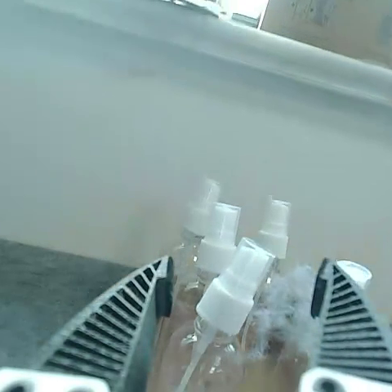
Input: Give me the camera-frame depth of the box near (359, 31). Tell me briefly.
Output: The box near (359, 31) sits 374 millimetres from the camera.
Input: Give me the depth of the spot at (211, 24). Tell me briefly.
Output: The spot at (211, 24) sits 312 millimetres from the camera.
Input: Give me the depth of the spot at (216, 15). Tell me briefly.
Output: The spot at (216, 15) sits 313 millimetres from the camera.
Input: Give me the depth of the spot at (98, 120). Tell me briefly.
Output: The spot at (98, 120) sits 375 millimetres from the camera.
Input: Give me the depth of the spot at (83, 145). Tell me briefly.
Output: The spot at (83, 145) sits 383 millimetres from the camera.
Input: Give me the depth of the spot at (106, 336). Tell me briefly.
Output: The spot at (106, 336) sits 96 millimetres from the camera.
